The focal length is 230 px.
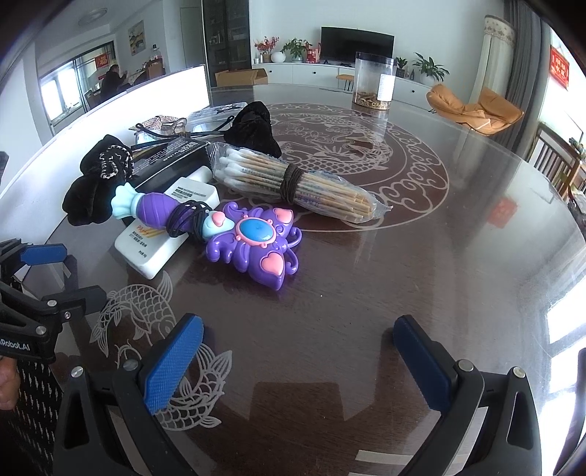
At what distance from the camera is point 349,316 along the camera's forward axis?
13.3 centimetres

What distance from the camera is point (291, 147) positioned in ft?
0.87

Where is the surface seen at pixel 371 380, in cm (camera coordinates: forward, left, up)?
(10.8, -4.2, -7.2)

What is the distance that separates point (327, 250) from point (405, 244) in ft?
0.22

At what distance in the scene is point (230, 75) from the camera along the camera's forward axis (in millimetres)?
2308

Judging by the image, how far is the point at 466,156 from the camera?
29.3 centimetres

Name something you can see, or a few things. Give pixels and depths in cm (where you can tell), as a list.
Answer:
- purple plastic toy wand [234,234]: 13.9 cm
- clear jar [374,82]
- white rectangular bottle [148,249]: 14.0 cm
- dark glossy round table [366,293]: 14.2 cm

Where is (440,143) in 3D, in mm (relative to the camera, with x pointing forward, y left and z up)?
(313, -260, 197)

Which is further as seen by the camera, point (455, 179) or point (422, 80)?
point (422, 80)

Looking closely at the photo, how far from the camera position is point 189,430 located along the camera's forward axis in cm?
8.7

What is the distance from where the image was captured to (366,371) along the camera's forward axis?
111mm

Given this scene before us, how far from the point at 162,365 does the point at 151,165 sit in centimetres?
20.0

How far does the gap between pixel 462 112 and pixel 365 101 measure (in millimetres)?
1783

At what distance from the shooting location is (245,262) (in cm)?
13.4

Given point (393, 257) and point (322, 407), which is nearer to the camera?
point (322, 407)

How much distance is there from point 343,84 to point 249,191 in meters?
3.03

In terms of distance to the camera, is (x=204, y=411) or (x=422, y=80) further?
(x=422, y=80)

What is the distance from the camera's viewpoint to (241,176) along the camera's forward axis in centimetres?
17.6
